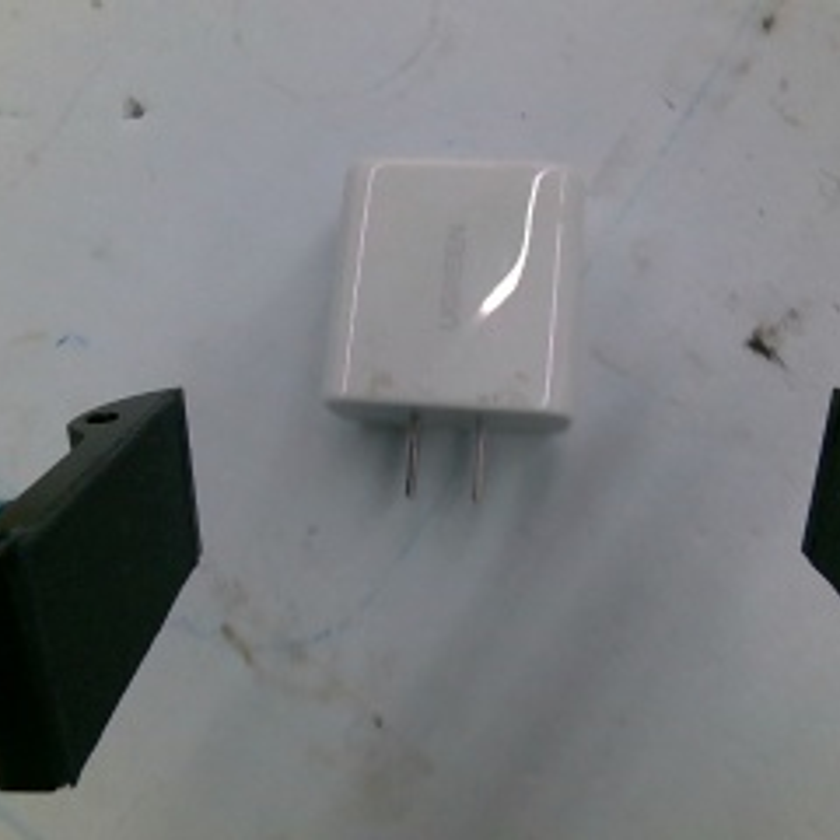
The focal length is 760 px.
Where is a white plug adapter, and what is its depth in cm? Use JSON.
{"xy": [463, 257], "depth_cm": 14.2}
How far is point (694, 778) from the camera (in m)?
0.15
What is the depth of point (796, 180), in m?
0.17
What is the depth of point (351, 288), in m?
0.14
